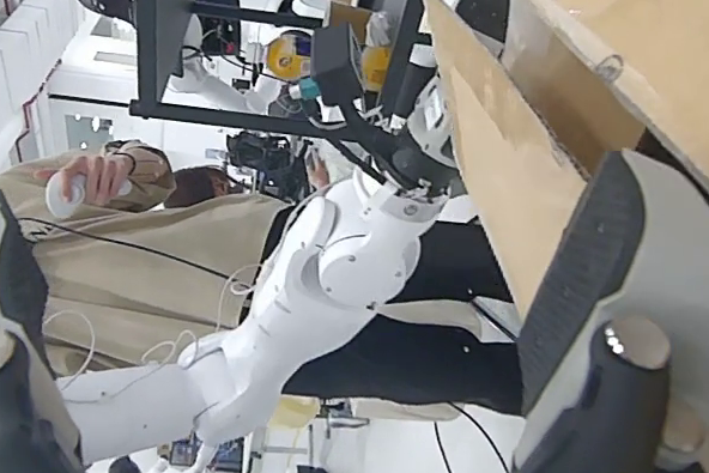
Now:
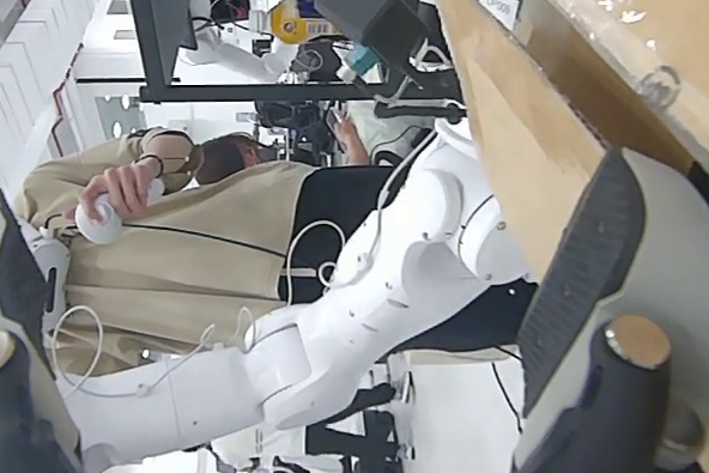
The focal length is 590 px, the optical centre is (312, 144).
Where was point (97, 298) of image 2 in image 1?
[50, 308]
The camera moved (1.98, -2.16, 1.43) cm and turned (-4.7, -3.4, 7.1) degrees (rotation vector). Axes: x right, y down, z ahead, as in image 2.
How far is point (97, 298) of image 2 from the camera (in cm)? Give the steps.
Match in image 1: (50, 308)
Lens distortion: small
Corrected for the turn = (50, 308) rotated by (4.7, 3.4, -7.1) degrees = (114, 281)
Disparity in x = 114 − 97 = 17 px
Pixels from centre = 114 − 312 = -198 px
Depth = (focal length × move right − pixels from centre × move ahead) ÷ disparity = (590 × 1.98 − (-198) × 1.43) ÷ 17 = (1168.2 − (-283.14)) ÷ 17 = 1451.34 ÷ 17 = 85.4 cm
